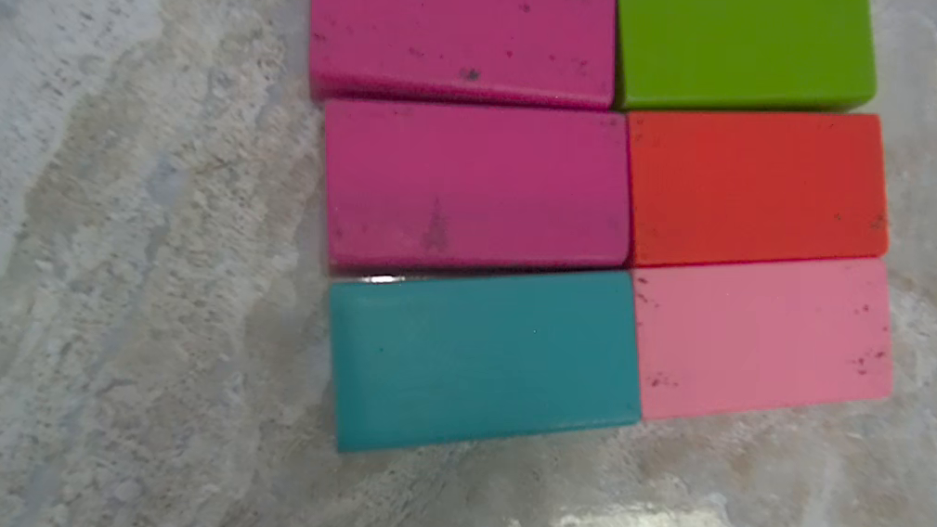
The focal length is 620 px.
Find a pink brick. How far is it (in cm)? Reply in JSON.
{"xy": [449, 19], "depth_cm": 11.9}
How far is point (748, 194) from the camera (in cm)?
13.1
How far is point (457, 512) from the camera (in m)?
0.132
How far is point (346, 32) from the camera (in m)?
0.115
